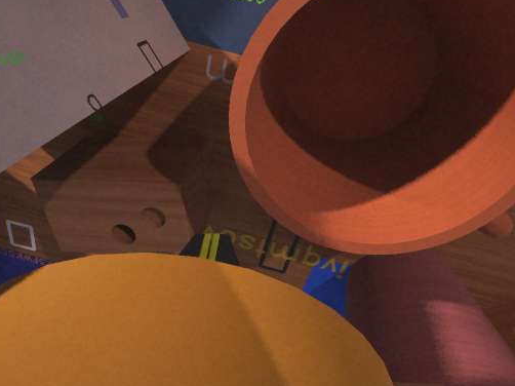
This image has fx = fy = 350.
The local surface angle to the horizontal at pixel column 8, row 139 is 90 deg.
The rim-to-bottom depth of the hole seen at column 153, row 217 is 0.4 centimetres.
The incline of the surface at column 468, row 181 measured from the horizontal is 89 deg.
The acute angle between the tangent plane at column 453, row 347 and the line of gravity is 7 deg.
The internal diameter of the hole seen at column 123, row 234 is 1.2 centimetres.
